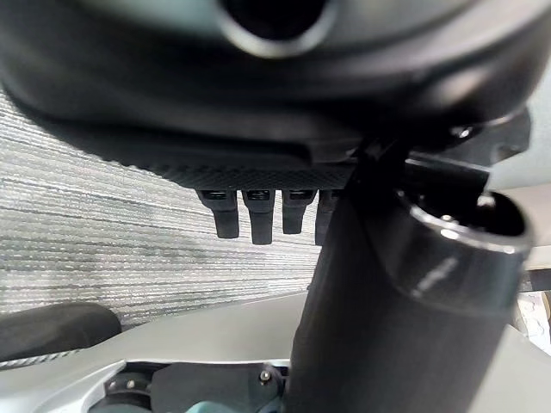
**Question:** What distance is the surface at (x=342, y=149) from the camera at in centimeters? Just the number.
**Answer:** 6.0

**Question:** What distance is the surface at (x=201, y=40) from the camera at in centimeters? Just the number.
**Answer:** 4.2

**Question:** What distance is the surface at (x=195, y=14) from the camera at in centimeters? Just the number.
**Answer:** 3.9

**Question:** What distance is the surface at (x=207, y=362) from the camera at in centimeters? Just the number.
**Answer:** 12.5

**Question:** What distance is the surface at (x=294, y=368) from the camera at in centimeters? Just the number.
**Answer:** 8.4

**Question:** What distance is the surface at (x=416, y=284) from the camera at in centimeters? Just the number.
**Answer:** 5.3

